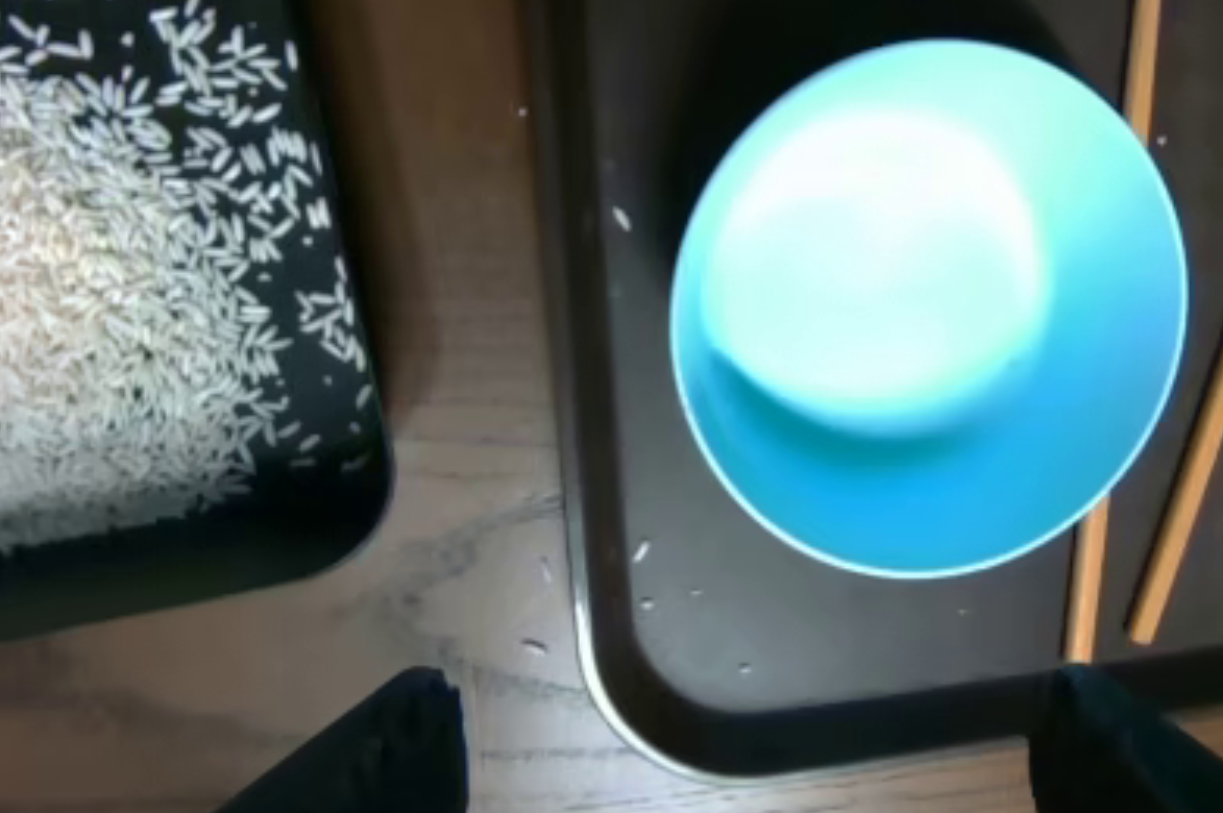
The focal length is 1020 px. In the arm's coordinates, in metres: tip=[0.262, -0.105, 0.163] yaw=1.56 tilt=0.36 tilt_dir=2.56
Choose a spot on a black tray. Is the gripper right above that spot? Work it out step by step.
Black tray: at (777, 667)
Going straight down, the gripper lands at: (602, 391)
Offset right in the picture: about 0.048 m
Offset up in the picture: about -0.080 m
Picture right, in the arm's axes = (cos(yaw), sin(yaw)) = (cos(1.56), sin(1.56)) = (0.011, 1.000)
Picture up, in the arm's axes = (-sin(yaw), cos(yaw)) = (-1.000, 0.011)
Move = offset right * picture right + offset up * picture up = 0.048 * (0.011, 1.000) + (-0.080) * (-1.000, 0.011) = (0.081, 0.047) m
Target = tip + move = (0.262, -0.105) + (0.081, 0.047) = (0.343, -0.058) m
Length of the move = sqrt(0.081^2 + 0.047^2) = 0.094 m
Lined up (within 0.02 m)? 0.094 >= 0.02, so no
